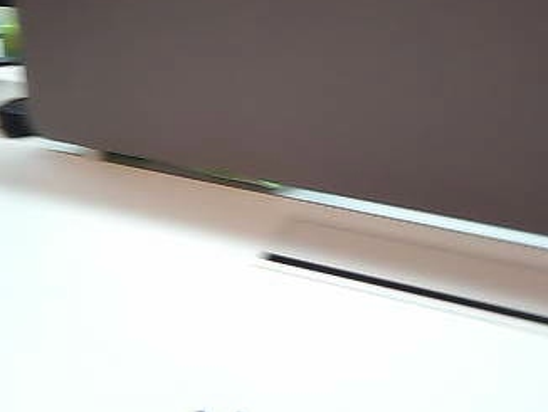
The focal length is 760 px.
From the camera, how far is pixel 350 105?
0.81 meters

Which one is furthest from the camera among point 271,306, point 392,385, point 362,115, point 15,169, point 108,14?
point 15,169

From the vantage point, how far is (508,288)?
75.9 cm

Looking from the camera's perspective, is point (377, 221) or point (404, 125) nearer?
point (404, 125)

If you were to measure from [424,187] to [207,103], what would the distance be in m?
0.27

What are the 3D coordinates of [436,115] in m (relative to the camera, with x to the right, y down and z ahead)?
(0.166, -0.093, 0.774)

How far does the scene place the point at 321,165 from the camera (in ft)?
2.82

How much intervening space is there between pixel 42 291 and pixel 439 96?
43.7 centimetres

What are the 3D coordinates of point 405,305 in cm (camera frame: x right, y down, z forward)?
(12.6, 9.4, 73.5)

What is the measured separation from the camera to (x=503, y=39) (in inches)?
27.97

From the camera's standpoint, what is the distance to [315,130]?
33.10 inches

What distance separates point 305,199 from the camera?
36.37 inches

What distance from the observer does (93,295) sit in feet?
2.48

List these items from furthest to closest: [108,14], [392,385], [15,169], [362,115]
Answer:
[15,169] → [108,14] → [362,115] → [392,385]

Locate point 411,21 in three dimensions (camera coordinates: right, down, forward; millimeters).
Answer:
(135, -182, 737)

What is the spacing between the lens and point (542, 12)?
2.250 feet

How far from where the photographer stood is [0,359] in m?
0.67

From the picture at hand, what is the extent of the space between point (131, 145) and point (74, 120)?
8.8cm

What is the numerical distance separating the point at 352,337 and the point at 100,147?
1.505 ft

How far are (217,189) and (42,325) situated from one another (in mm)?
302

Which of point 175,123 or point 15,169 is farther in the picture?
point 15,169

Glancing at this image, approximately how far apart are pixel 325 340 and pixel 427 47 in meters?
0.30
